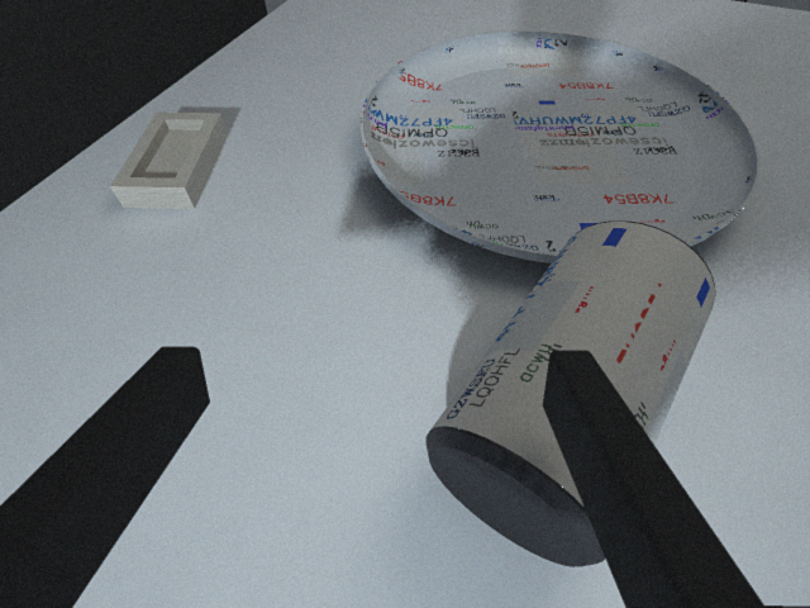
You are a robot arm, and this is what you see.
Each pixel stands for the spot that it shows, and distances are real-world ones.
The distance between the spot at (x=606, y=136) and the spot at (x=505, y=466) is 27.9 cm.
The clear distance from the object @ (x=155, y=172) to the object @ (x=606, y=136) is 9.9 cm.
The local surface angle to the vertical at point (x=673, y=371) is 35°.
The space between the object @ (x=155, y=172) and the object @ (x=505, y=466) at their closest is 20.6 cm.
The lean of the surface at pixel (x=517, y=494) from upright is 0°.
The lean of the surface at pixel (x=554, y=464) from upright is 79°.
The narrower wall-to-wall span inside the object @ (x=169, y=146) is 2.8 cm.
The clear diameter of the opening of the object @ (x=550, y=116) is 24.9 cm.
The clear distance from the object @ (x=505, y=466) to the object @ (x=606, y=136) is 0.6 cm.
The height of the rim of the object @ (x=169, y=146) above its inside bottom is 0.8 cm.
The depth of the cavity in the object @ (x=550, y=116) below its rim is 1.8 cm.
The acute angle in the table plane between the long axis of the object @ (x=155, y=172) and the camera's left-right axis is 88°.
